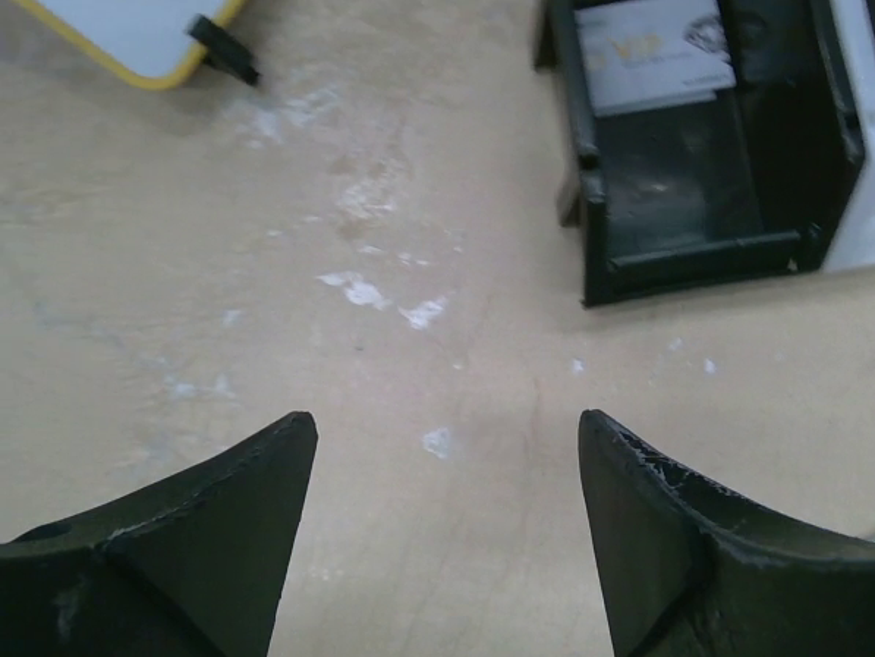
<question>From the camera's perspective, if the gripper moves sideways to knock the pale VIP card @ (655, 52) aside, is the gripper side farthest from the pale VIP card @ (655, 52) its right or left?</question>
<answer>left</answer>
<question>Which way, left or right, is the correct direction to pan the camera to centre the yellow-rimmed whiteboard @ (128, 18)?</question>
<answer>left</answer>
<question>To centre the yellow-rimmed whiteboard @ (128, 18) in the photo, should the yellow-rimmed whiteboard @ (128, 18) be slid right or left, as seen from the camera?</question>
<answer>right</answer>
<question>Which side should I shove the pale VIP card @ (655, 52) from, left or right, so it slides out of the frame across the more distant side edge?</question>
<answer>right</answer>
